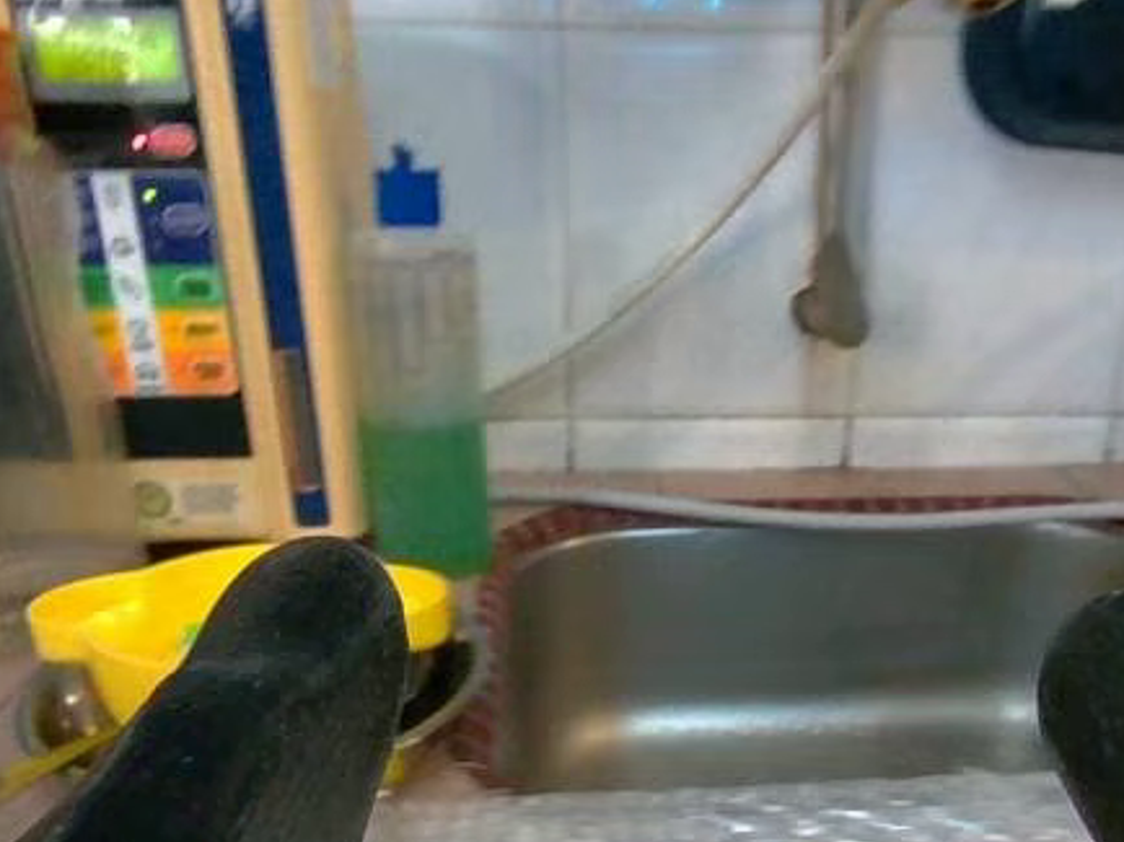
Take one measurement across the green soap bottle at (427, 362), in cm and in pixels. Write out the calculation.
Physical size ≈ 5.6 cm
Endpoints: (363, 366), (479, 360)
Apparent size = √((479 − 363)² + (366 − 360)²) = 116 px
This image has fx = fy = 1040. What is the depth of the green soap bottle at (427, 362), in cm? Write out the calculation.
Depth = focal length × physical size ÷ apparent size = 1040 × 5.6 ÷ 116 = 50.2 cm
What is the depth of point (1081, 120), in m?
0.633
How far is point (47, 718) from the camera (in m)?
0.353
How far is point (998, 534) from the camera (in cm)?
65.4
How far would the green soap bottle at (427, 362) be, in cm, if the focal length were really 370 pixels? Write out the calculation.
Depth = focal length × physical size ÷ apparent size = 370 × 5.6 ÷ 116 = 17.9 cm
